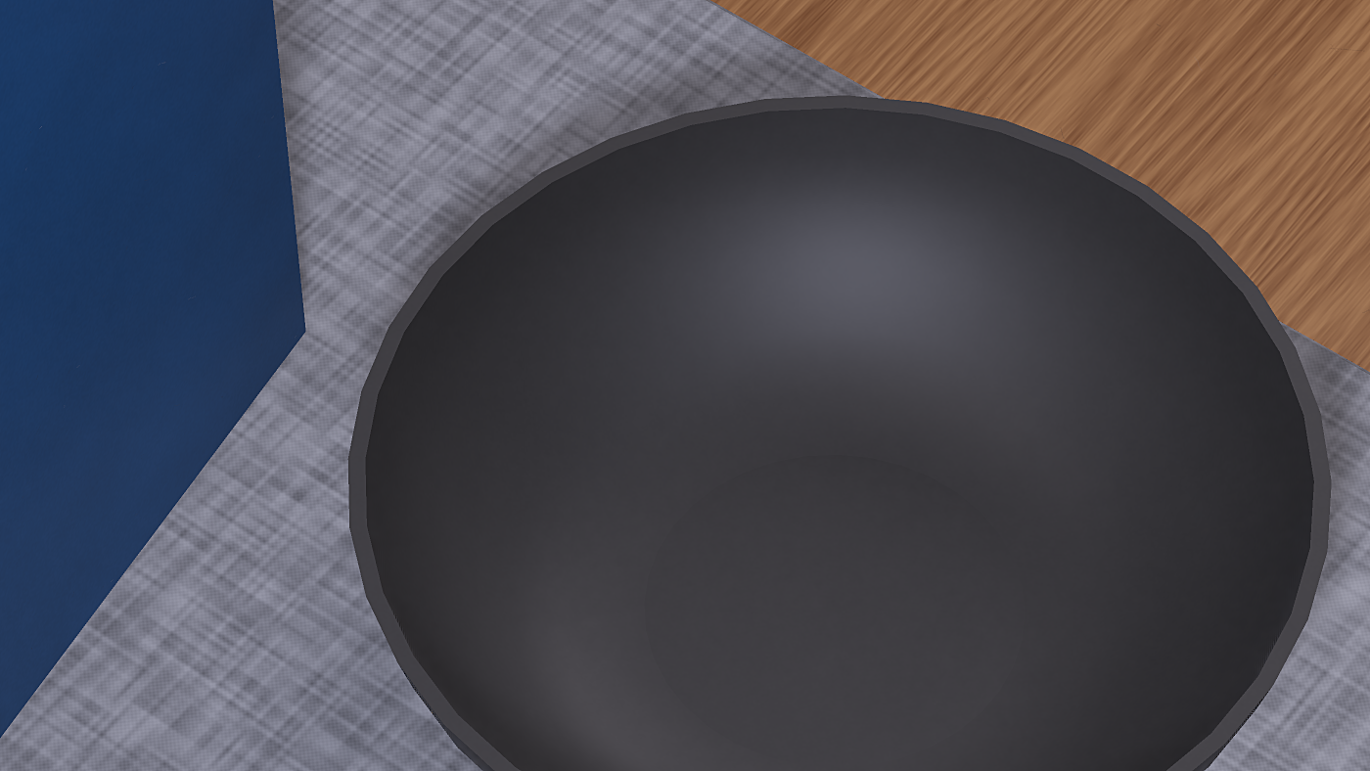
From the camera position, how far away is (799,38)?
2.22 m

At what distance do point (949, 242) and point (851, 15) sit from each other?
1.26 m

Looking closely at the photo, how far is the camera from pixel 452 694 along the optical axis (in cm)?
91.2

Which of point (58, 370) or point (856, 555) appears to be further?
point (856, 555)

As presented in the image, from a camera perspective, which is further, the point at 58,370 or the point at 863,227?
the point at 863,227

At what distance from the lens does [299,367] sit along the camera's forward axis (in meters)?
0.99

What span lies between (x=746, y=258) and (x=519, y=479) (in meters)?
0.06

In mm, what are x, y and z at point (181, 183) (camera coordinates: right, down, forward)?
(-87, -35, 917)

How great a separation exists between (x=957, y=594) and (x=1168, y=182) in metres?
1.24

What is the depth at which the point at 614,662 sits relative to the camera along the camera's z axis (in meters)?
0.94

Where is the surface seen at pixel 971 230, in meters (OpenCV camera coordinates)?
(0.053, -0.028, 0.976)

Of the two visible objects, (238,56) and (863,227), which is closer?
(238,56)

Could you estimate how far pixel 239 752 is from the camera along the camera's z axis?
939 mm

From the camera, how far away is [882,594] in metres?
0.95

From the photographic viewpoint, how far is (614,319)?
3.193ft

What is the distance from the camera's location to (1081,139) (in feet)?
7.18

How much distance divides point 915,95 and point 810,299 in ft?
4.03

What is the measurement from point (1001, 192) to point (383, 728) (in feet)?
0.49

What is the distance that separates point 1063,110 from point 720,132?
1.24 metres

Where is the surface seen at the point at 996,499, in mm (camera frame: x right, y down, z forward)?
(57, 21, 966)

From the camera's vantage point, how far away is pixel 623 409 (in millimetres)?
972
